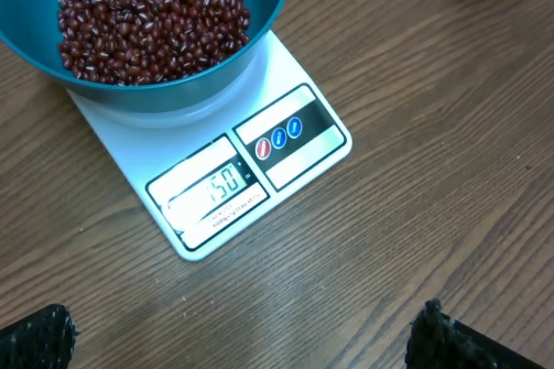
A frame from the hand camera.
### How far does the blue bowl at pixel (22, 20) sit to either side of the jaws?
13 cm to the left

### Is the white scale at pixel (218, 158) less than 8 cm from the gripper's fingertips?
no

### fingertips to the blue bowl at pixel (22, 20), forward component along the approach axis only?
16 cm

